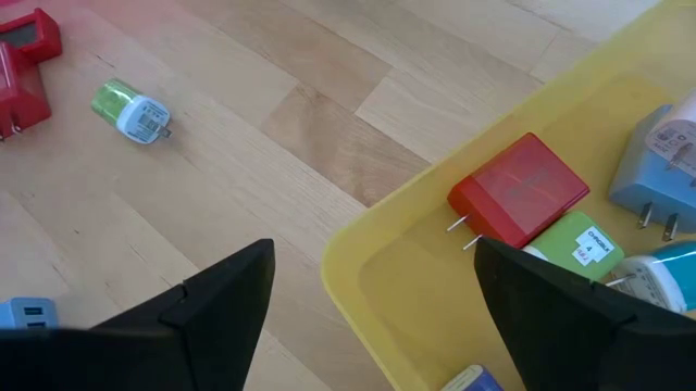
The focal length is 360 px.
### Compute the lateral displacement of the yellow tray at column 397, row 269 from the center of the fingertips. I need it in cm. No need to be exact.
right by 2 cm

### What is the forward (approach-axis) distance from the jaw tips to the red block at column 520, row 190 (cm)? No need to be exact.
8 cm

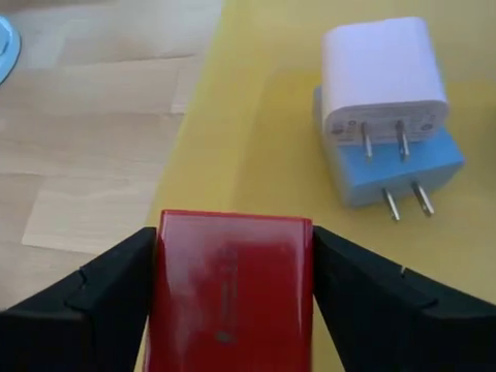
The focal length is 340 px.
### Compute the lateral displacement of the white plug at column 384, row 102 from the center of the fingertips. I need it in cm. No need to be exact.
right by 6 cm

### What is the forward (approach-axis) distance from the jaw tips to the blue plug at column 382, row 180 (cm)? No need to be exact.
3 cm

